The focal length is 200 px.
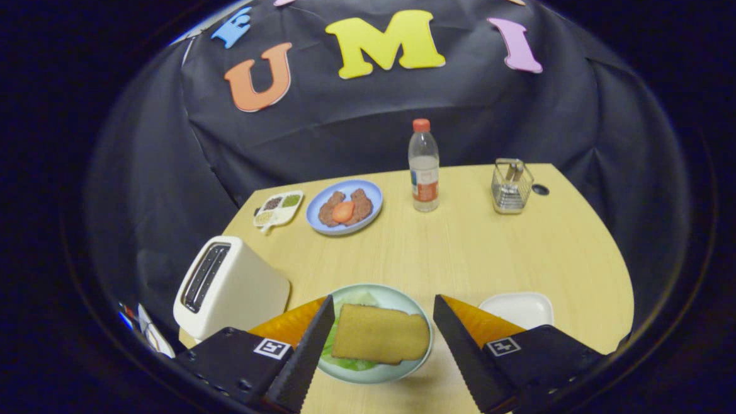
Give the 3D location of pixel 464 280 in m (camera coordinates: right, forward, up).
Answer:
(0.164, 0.300, -0.145)

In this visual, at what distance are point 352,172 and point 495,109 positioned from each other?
0.611 meters

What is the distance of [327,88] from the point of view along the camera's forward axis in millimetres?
578

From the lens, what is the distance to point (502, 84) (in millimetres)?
441

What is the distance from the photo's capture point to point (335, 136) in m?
0.700

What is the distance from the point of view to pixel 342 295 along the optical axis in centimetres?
31.7

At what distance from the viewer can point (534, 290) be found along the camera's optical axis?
0.228 metres

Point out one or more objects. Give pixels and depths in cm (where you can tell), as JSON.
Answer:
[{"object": "leafy greens", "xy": [349, 363]}, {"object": "toaster", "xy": [229, 290], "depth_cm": 21.3}, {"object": "pale green plate", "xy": [417, 362]}, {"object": "white tray", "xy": [519, 309], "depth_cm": 21.0}]

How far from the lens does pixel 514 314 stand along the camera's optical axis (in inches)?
8.11

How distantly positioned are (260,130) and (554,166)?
1.283 metres

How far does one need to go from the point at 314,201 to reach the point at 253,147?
468 mm

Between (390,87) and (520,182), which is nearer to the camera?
(520,182)

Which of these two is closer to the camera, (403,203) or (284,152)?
(403,203)

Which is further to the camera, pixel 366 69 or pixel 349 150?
pixel 349 150

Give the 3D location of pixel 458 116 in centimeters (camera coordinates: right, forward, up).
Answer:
(30.0, 57.6, 36.0)

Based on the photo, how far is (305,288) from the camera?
0.363m

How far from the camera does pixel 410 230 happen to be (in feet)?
1.417

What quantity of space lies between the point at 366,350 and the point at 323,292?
0.531ft
